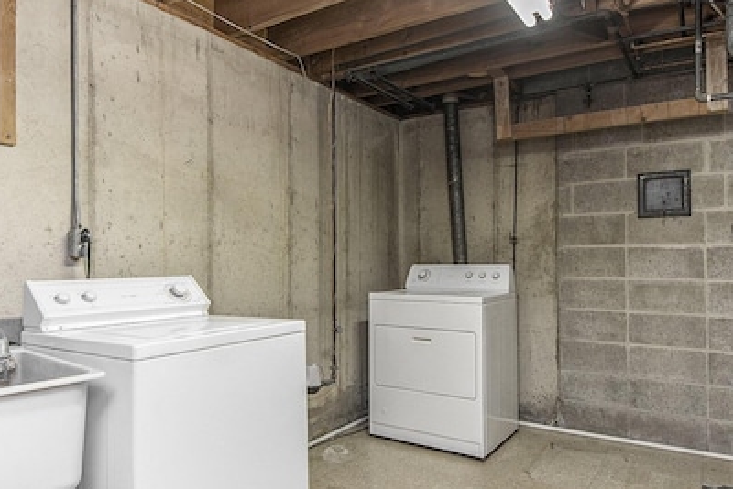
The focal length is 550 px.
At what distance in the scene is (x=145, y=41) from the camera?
2483mm

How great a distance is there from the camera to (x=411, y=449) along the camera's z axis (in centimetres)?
339

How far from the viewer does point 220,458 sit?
1.70m

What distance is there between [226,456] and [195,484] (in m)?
0.13

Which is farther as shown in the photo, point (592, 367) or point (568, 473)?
point (592, 367)

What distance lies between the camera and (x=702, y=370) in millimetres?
3428

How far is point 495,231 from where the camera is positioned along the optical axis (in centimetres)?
412

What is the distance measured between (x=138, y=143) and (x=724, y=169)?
3271 mm

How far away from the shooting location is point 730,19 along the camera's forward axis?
8.66 ft

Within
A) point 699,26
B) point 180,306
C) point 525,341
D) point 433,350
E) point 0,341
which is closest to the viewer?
point 0,341

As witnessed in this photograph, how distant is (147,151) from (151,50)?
1.52ft

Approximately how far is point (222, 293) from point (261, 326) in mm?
1034

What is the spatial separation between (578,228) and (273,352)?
2.64 metres

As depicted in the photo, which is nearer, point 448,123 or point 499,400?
point 499,400

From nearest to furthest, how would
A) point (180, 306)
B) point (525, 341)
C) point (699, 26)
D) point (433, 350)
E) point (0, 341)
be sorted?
point (0, 341) < point (180, 306) < point (699, 26) < point (433, 350) < point (525, 341)

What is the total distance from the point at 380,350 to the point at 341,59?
1.88 metres

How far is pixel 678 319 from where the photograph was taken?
11.5ft

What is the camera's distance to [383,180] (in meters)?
4.31

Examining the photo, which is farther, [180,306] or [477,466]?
[477,466]

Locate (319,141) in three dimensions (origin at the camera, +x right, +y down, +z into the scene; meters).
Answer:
(-0.31, -0.67, 3.62)

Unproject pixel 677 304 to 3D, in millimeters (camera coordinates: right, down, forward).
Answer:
(1908, 376, 3515)

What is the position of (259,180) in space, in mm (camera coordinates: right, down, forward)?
(-610, -360, 3107)

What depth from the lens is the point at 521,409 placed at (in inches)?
157
